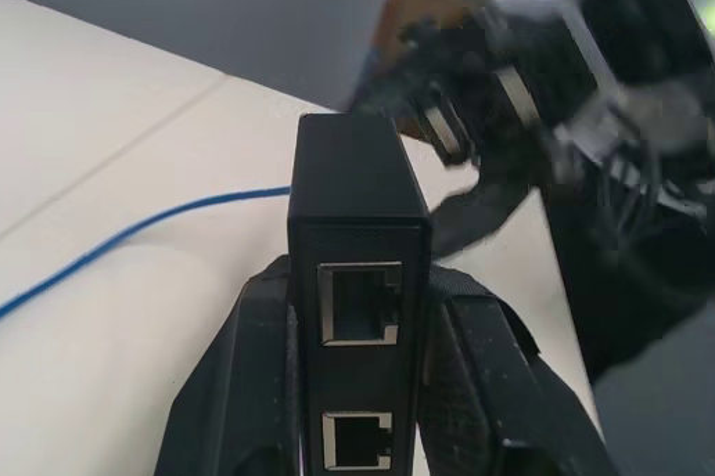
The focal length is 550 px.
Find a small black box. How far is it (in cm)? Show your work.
Location: (358, 211)
Edge pixels: (295, 305), (423, 305)
Size in the image = 423 - 295 = 128 px
True size ≈ 1.8 cm
Depth = focal length · true size / size in the image = 550 · 1.8 / 128 = 7.7 cm
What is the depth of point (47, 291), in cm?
30.5
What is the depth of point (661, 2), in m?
0.161
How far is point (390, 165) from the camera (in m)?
0.095
